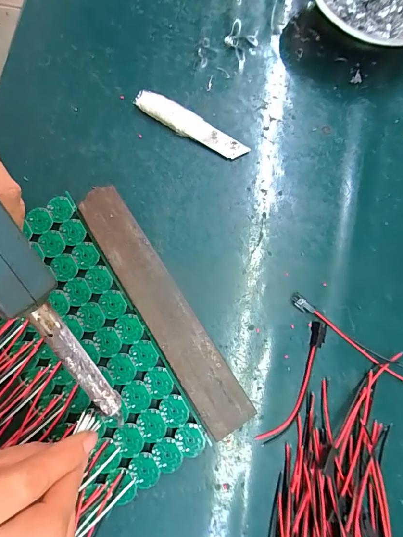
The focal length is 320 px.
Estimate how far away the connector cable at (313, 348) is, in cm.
23.5
